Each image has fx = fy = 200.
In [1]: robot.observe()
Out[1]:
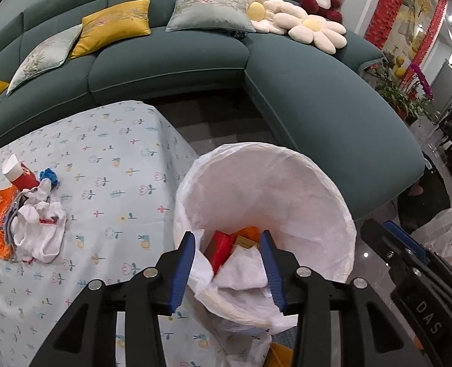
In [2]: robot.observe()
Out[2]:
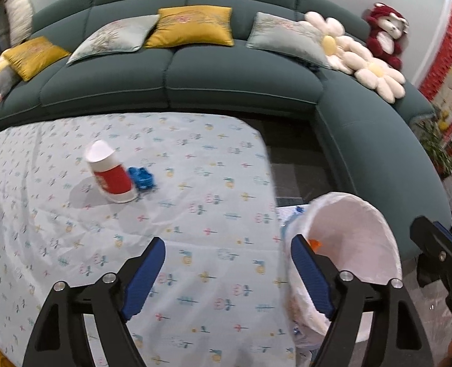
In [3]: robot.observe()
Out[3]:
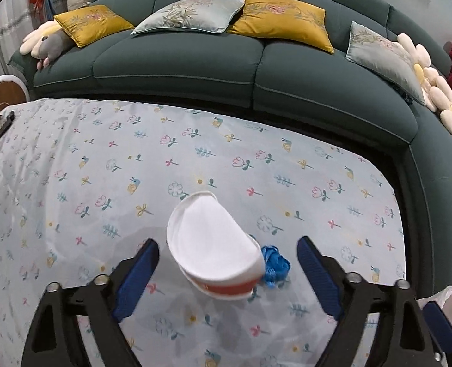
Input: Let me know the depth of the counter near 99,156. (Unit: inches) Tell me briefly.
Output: 8.6 in, roughly.
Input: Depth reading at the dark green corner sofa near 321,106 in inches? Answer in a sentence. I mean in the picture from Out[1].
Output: It's 20.2 in away.
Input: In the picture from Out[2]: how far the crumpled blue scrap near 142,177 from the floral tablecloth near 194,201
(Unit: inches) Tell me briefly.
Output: About 3.4 in.
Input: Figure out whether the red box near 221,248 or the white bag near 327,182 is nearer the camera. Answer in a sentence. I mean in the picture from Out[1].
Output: The white bag is the nearer one.
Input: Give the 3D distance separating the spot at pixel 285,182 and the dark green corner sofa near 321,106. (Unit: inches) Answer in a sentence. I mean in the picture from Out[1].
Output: My estimate is 13.8 in.
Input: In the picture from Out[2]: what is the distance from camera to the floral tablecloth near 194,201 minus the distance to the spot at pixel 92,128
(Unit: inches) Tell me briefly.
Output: Looks like -2.3 in.
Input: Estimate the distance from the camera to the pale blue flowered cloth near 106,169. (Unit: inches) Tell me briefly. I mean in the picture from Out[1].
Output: Estimated at 10.2 in.
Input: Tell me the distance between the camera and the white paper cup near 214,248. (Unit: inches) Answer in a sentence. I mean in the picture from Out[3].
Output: That's 3.4 in.
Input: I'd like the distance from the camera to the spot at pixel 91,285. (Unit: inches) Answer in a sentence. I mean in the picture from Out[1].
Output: It's 2.4 in away.
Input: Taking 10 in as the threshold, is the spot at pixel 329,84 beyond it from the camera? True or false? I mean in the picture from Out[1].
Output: True
